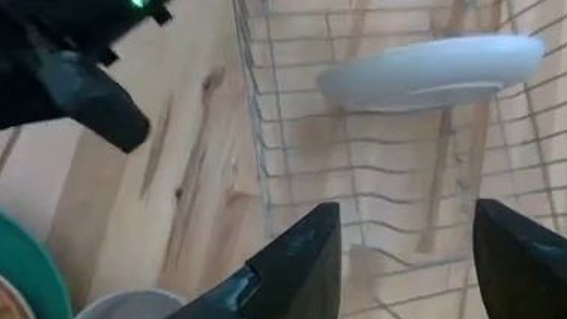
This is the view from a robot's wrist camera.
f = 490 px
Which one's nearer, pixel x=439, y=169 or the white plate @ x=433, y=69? The white plate @ x=433, y=69
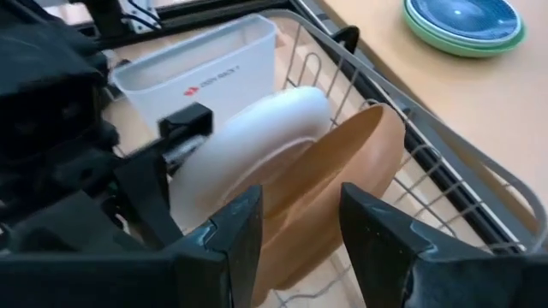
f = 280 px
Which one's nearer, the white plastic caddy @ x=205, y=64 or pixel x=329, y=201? Pixel x=329, y=201
